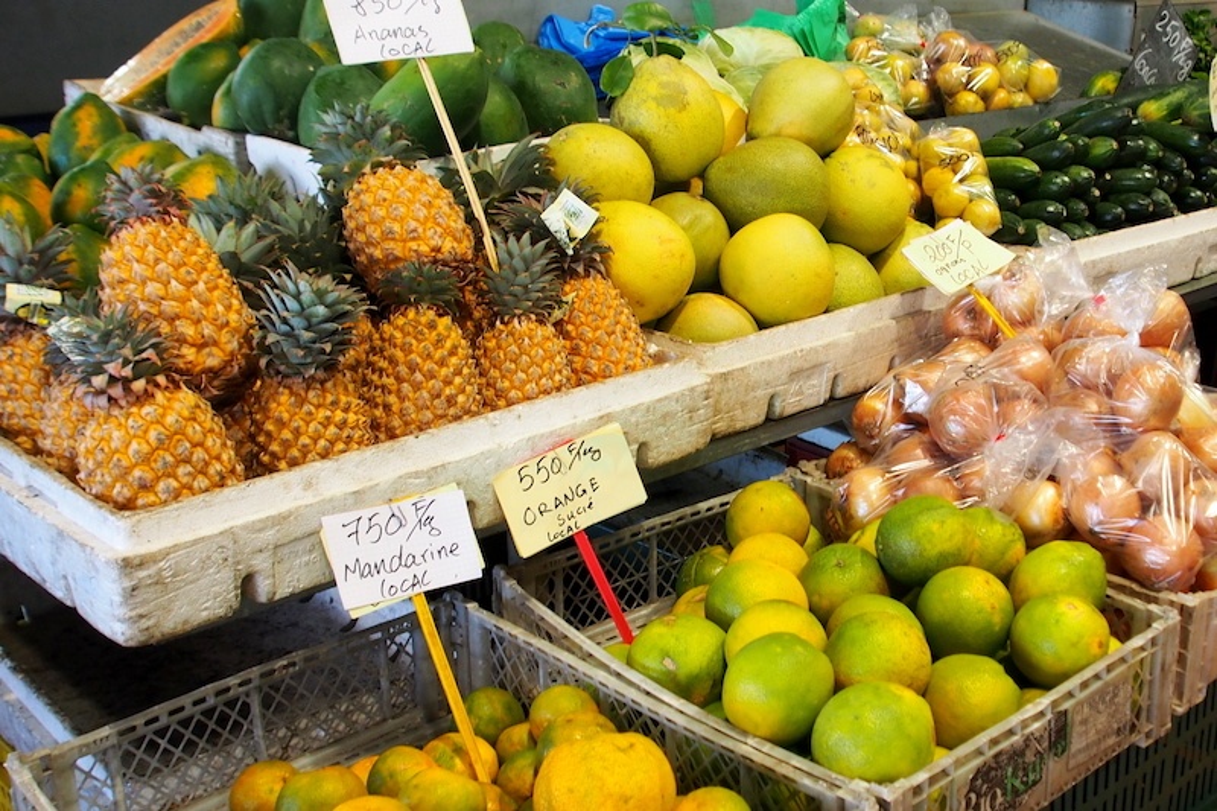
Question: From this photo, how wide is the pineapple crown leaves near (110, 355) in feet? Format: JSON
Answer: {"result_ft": 0.3}

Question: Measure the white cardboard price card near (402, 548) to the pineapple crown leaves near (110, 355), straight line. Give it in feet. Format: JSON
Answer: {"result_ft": 0.8}

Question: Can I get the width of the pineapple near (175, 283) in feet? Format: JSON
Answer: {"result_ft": 0.3}

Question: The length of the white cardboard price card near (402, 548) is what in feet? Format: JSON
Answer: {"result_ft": 0.4}

